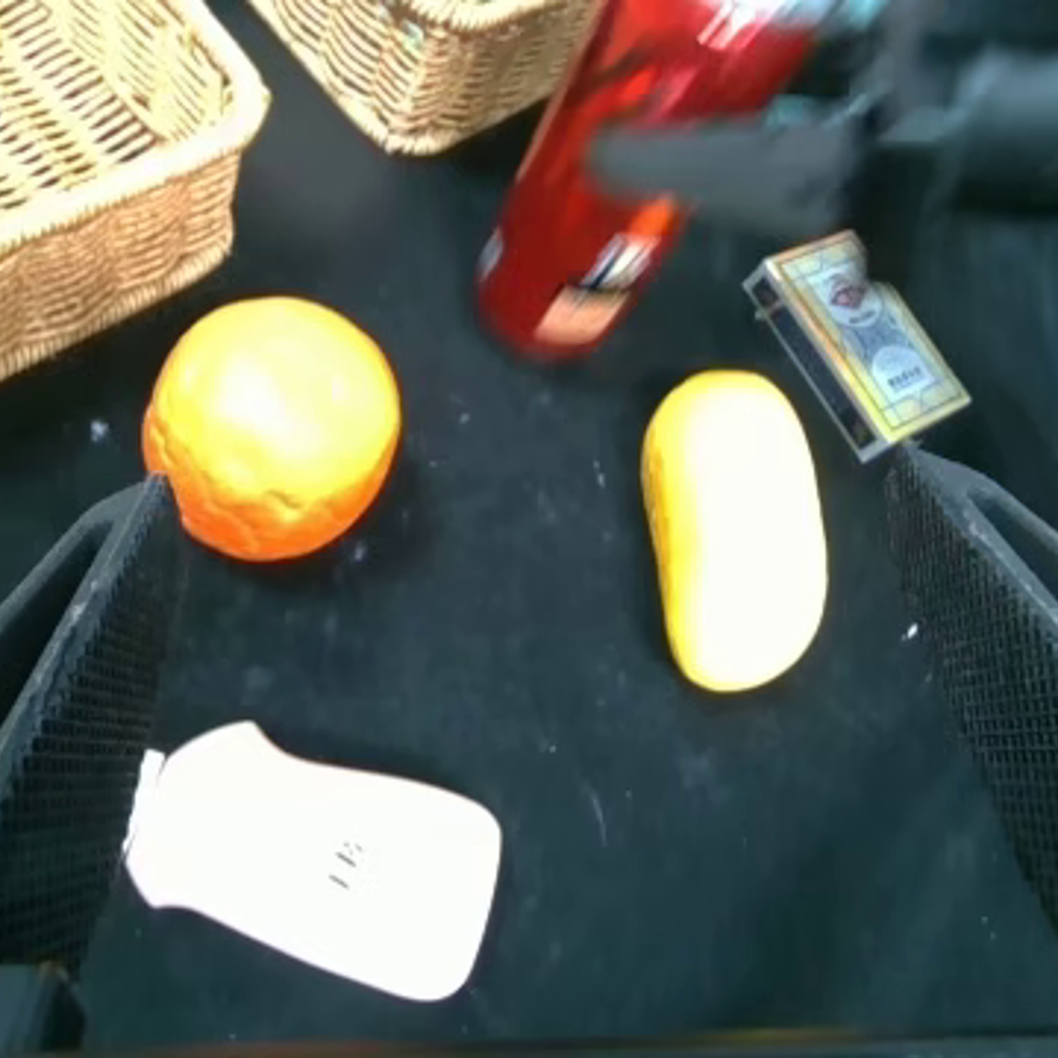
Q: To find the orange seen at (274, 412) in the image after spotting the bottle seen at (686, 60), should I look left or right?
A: Left.
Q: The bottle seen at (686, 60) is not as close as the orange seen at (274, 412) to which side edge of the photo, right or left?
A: Left.
